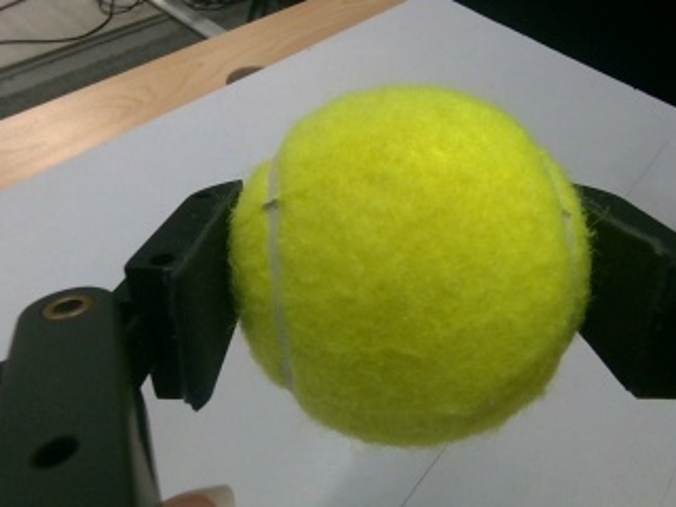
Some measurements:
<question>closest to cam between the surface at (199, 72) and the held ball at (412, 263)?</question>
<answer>The held ball at (412, 263), I think.</answer>
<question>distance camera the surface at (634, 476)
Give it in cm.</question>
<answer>Roughly 21.2 cm from the viewpoint.</answer>
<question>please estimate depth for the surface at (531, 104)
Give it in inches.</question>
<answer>I'd say 15.7 in.</answer>
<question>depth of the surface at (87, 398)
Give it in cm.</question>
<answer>About 5.8 cm.</answer>
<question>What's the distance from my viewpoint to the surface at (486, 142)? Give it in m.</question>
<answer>Maybe 0.060 m.</answer>
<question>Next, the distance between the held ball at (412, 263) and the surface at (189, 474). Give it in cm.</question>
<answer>Approximately 19.3 cm.</answer>
